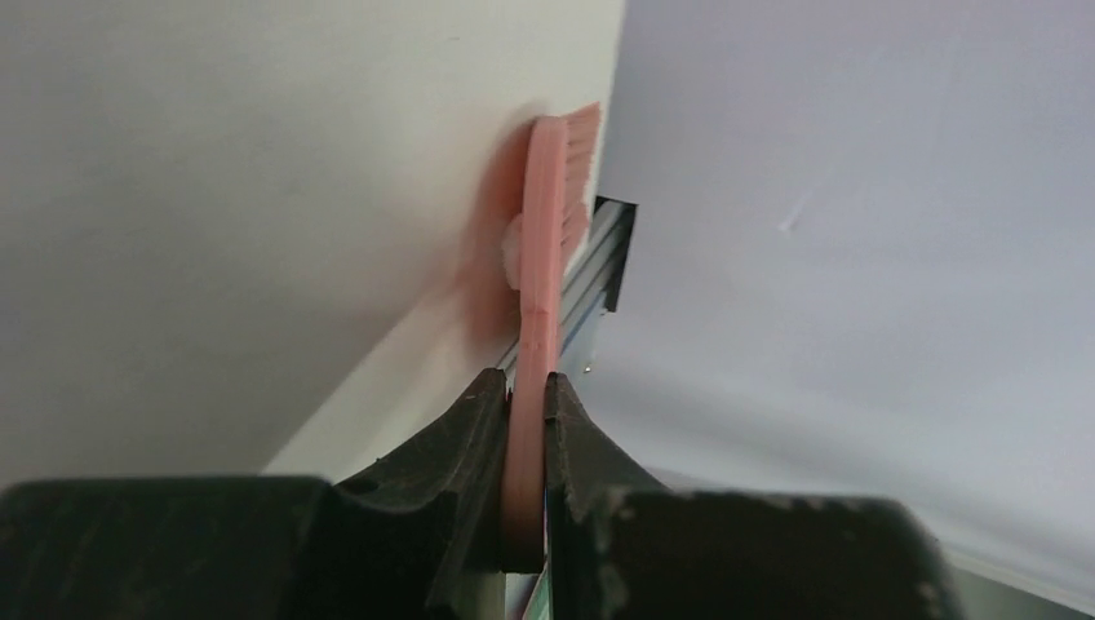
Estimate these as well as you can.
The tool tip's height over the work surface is 32 millimeters.
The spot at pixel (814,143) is 84 millimeters above the work surface.
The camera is 71 millimeters above the work surface.
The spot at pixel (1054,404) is 263 millimeters above the work surface.
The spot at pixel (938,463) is 247 millimeters above the work surface.
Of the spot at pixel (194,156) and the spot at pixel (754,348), the spot at pixel (754,348) is higher.
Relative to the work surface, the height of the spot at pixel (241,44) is 0 millimeters.
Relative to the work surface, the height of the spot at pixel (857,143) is 103 millimeters.
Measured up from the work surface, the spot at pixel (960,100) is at 134 millimeters.
